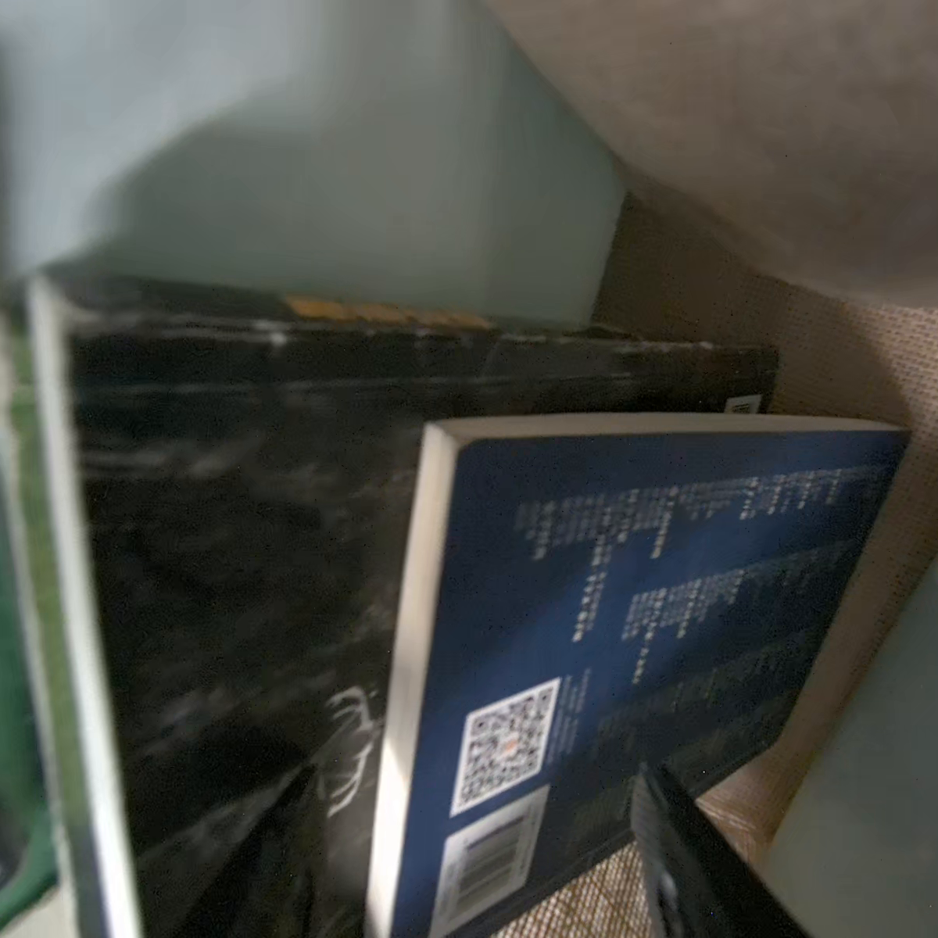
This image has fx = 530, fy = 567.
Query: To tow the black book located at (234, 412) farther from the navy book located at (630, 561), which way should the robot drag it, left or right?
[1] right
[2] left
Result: 2
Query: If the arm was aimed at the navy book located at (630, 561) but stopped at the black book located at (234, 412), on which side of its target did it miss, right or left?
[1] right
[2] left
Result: 2
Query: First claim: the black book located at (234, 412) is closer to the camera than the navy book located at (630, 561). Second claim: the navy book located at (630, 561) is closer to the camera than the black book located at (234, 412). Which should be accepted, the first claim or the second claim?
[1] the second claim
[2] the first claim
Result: 2
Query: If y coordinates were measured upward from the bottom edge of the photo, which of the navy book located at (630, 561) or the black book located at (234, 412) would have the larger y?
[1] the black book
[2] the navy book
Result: 1
